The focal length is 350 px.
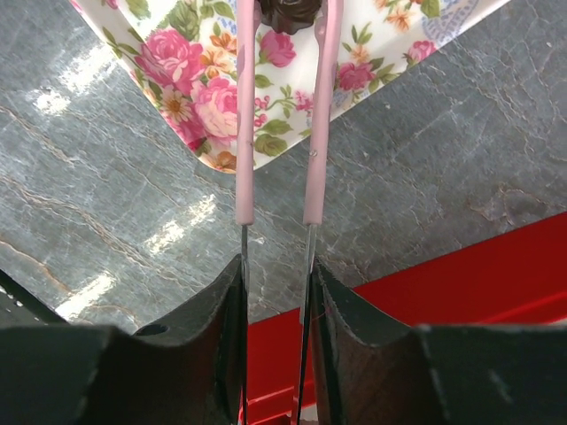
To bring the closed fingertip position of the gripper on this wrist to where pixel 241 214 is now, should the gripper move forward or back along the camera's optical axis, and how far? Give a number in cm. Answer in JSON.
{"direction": "back", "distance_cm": 2.3}

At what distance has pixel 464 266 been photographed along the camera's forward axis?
0.20 meters

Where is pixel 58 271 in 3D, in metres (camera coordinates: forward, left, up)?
(0.191, 0.124, -0.032)

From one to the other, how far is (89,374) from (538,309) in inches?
7.28

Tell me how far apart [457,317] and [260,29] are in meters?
0.16

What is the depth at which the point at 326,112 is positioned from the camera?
12.2 cm

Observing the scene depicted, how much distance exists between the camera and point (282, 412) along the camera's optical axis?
0.523 feet

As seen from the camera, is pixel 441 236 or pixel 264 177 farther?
pixel 441 236

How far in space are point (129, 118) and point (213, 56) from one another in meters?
0.05

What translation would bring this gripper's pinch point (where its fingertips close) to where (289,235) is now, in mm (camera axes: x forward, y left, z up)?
(46, -6, 8)

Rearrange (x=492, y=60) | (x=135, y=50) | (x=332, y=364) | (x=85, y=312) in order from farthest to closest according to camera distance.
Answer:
(x=85, y=312) → (x=492, y=60) → (x=135, y=50) → (x=332, y=364)

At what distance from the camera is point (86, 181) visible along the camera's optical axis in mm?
173

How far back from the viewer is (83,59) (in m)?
0.15

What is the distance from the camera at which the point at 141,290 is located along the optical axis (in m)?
0.20

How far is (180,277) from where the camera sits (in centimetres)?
19.9

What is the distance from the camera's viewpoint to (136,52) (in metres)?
0.14

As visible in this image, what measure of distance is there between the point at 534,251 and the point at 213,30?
19.8 cm

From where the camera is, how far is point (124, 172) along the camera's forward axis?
0.565ft

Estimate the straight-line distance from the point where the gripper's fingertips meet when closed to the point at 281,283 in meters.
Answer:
0.06

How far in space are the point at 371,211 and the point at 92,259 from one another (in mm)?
157

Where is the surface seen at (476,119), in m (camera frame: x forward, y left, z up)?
(0.178, -0.101, 0.048)

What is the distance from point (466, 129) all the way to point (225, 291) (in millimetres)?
153

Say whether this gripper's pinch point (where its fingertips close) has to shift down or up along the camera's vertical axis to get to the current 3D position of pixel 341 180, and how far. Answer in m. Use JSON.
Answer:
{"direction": "up", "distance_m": 0.038}

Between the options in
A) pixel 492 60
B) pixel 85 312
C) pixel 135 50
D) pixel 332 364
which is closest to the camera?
pixel 332 364

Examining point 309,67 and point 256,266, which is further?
point 256,266

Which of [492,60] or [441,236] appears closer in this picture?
[492,60]

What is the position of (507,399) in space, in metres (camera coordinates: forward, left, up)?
(0.030, -0.020, -0.016)
